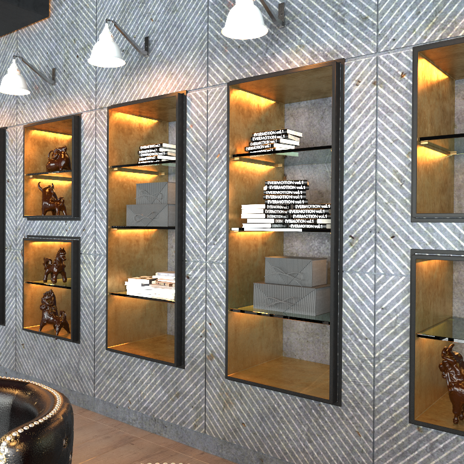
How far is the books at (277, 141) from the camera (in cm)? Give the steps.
Endpoints: (248, 142), (299, 141)
Real size ≈ 31.1 cm
Size in the image = sqrt((299 - 248)^2 + (142 - 141)^2) = 51 px
Focal length ≈ 540 px
Distance = focal length * real size / size in the image = 540 * 31.1 / 51 = 329.3 cm
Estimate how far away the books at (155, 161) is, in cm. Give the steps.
Endpoints: (137, 162), (173, 160)
Real size ≈ 25.7 cm
Size in the image = sqrt((173 - 137)^2 + (162 - 160)^2) = 36 px
Distance = focal length * real size / size in the image = 540 * 25.7 / 36 = 385.5 cm
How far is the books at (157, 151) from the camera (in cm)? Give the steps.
Endpoints: (137, 151), (175, 152)
Real size ≈ 27.8 cm
Size in the image = sqrt((175 - 137)^2 + (152 - 151)^2) = 38 px
Distance = focal length * real size / size in the image = 540 * 27.8 / 38 = 395.1 cm
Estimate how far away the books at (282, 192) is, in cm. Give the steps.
Endpoints: (263, 192), (306, 192)
Real size ≈ 25.9 cm
Size in the image = 306 - 263 = 43 px
Distance = focal length * real size / size in the image = 540 * 25.9 / 43 = 325.3 cm
